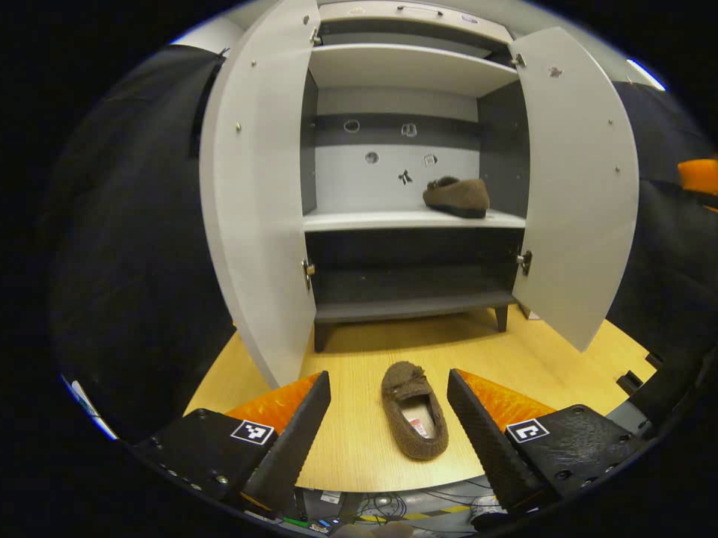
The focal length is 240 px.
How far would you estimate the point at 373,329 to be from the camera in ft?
1.808

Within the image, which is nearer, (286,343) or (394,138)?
(286,343)

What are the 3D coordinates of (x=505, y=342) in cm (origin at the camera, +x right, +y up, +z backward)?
(32.1, -18.9, -43.4)

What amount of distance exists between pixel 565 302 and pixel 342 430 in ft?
1.450

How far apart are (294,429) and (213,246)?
0.143 meters

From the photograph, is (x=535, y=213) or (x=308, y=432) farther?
(x=535, y=213)

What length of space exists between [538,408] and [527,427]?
0.025 metres

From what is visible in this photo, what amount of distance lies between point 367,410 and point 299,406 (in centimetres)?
29.9

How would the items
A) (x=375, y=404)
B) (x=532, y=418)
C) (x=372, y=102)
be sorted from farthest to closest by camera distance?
1. (x=372, y=102)
2. (x=375, y=404)
3. (x=532, y=418)

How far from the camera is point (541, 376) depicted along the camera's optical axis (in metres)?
0.314

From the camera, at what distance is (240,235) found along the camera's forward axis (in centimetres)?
18.0

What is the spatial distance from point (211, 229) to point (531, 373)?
21.18 inches

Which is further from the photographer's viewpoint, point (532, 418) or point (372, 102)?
point (372, 102)

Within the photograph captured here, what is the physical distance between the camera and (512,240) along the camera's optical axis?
1.538ft

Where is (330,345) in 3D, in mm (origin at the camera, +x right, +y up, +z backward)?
(-68, -193, -507)

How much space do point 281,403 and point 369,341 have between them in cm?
42.6

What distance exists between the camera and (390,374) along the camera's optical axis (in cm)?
34.8

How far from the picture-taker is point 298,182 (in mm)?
350

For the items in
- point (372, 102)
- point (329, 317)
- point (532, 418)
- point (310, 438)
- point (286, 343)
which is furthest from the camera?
point (372, 102)

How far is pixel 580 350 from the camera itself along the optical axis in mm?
237

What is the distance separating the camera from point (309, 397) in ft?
0.364

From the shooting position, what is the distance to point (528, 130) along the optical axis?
336 millimetres

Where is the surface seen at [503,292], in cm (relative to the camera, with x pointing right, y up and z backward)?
(31.8, -6.0, -45.7)
